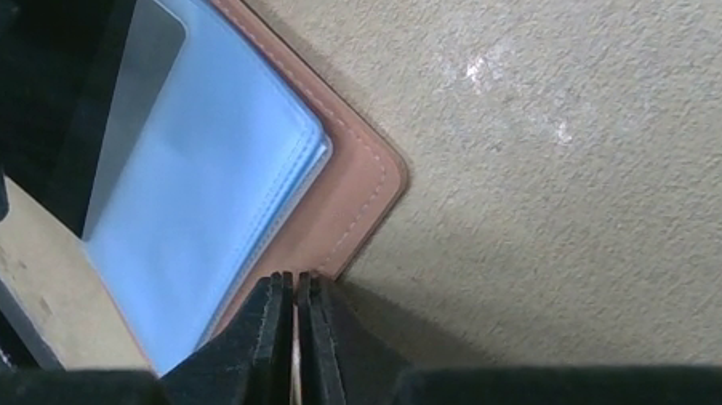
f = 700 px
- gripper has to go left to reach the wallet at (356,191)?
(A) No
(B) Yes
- A
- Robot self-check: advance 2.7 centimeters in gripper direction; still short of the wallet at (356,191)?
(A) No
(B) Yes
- A
